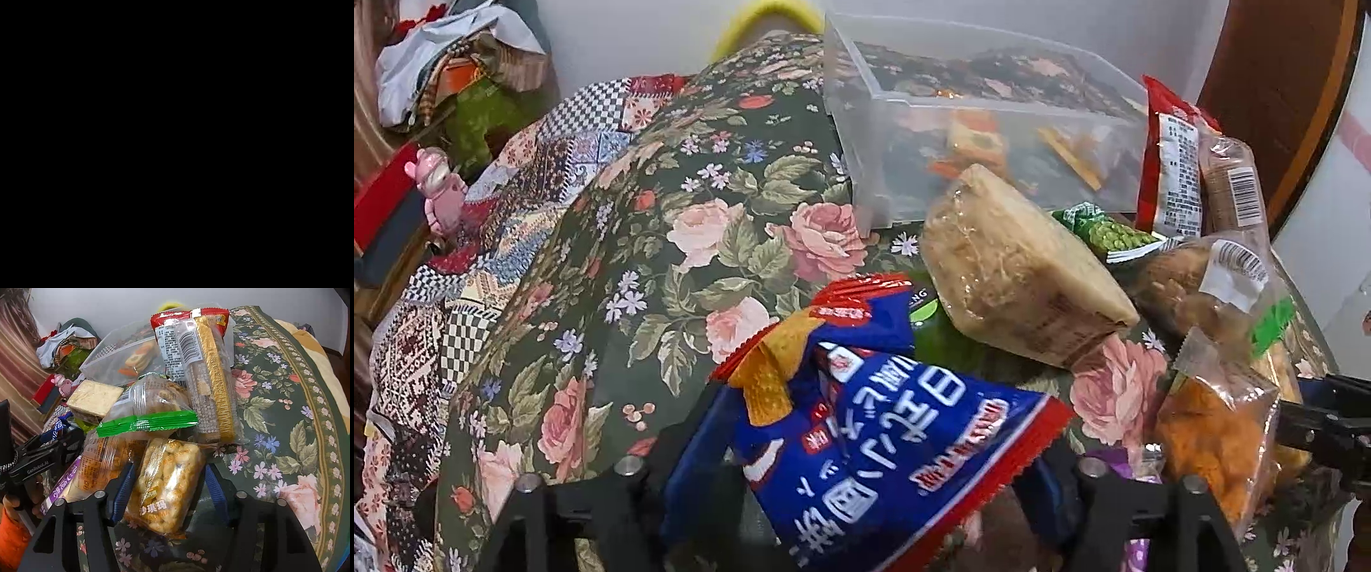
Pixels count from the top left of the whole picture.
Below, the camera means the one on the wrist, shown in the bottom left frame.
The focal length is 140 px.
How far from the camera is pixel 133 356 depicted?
0.185 metres

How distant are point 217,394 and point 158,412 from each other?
0.047 metres

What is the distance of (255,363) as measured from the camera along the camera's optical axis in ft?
0.587

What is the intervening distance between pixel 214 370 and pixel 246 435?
7.0 centimetres

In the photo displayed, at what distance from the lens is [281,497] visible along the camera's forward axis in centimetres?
8.8

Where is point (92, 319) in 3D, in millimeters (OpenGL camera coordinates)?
(-904, 1243, -1051)

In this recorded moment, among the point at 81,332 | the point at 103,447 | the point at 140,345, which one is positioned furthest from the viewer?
the point at 81,332

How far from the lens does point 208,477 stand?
4.04 inches

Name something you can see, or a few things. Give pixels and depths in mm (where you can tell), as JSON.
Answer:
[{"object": "green-sealed pack", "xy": [150, 407], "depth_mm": 102}, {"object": "orange sleeve", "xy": [8, 533]}, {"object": "long gold-striped pack", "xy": [211, 381], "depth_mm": 104}]

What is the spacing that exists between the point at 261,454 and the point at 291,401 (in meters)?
0.081

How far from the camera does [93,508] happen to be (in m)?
0.059

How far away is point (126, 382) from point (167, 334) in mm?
130

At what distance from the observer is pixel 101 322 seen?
1103 mm

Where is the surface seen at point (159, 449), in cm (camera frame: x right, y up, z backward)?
(-1.2, -1.5, -10.9)

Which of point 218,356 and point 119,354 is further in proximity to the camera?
point 119,354

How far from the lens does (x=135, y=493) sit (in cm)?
9.6

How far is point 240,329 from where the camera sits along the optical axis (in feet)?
0.887

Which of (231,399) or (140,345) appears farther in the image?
(140,345)
